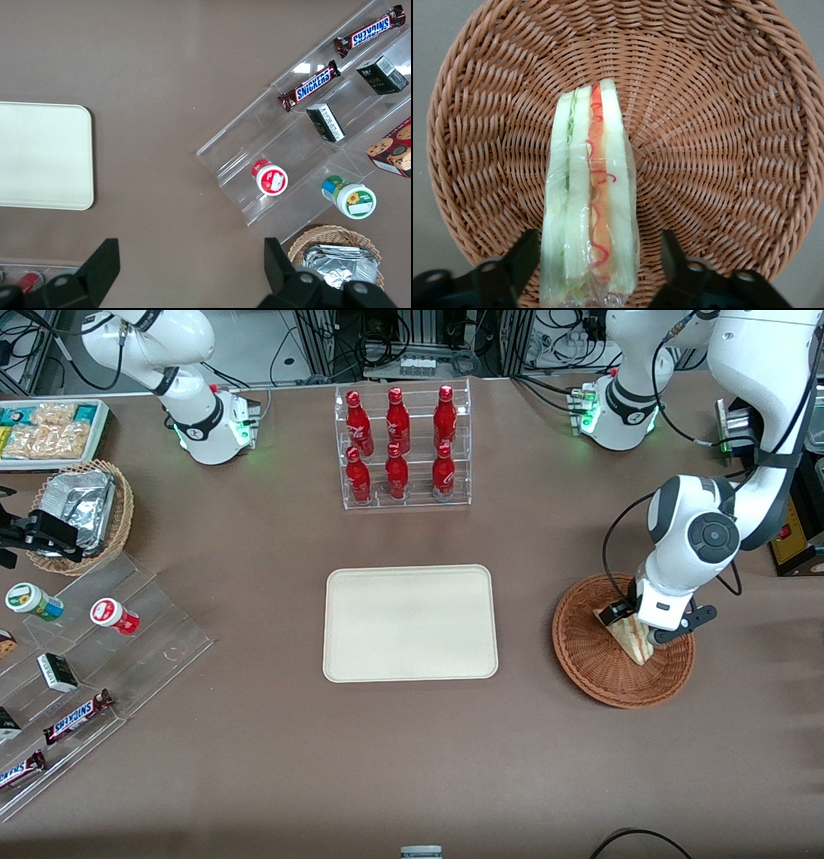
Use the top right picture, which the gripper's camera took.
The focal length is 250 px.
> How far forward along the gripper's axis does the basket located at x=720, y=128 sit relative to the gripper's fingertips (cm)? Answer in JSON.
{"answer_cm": 6.2}
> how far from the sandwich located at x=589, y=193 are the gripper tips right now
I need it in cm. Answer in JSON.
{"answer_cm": 4.0}
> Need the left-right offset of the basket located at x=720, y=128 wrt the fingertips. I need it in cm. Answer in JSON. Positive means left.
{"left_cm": -9.9}
